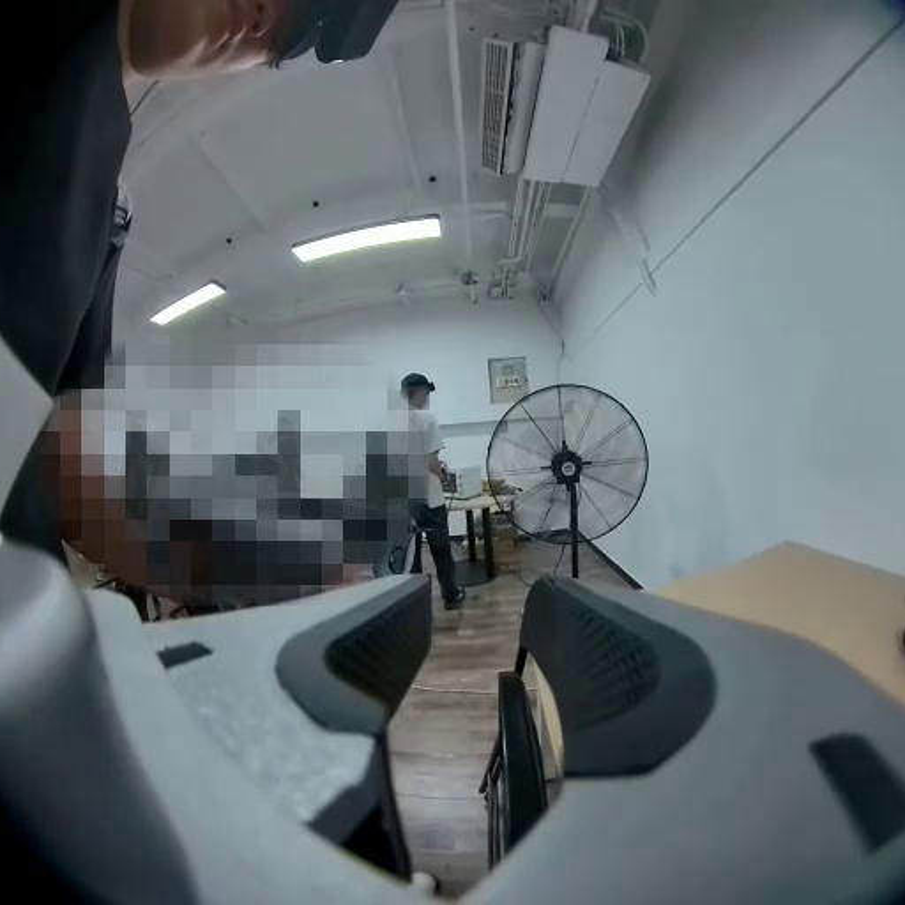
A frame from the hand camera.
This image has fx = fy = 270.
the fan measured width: 0.80 m
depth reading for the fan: 1.30 m
